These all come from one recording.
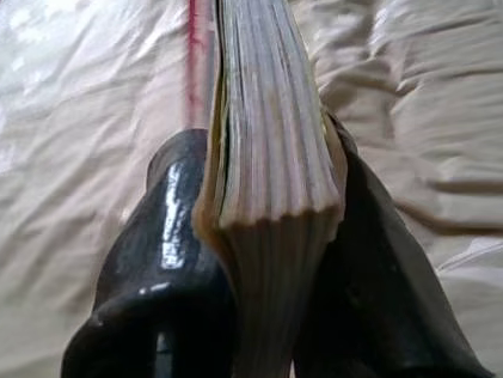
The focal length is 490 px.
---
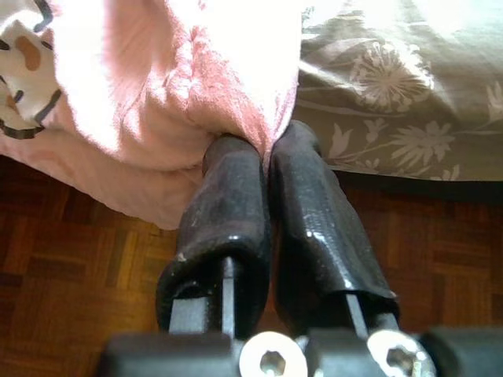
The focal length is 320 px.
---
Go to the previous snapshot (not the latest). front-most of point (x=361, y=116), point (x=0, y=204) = Point (x=361, y=116)
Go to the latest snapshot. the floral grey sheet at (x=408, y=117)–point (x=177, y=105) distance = 38 centimeters
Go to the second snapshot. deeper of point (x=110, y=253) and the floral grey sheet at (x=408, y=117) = Point (x=110, y=253)
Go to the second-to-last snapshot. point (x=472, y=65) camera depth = 44 centimeters
